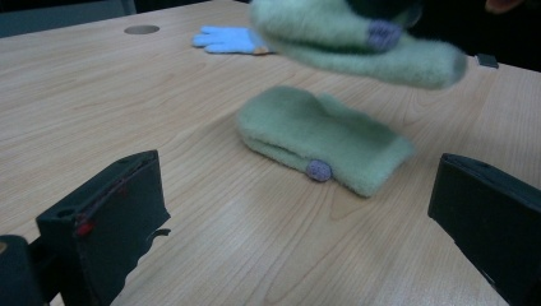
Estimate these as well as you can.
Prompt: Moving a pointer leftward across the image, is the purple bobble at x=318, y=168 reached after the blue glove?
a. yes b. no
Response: b.

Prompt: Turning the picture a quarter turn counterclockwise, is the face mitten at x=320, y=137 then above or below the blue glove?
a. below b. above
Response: b.

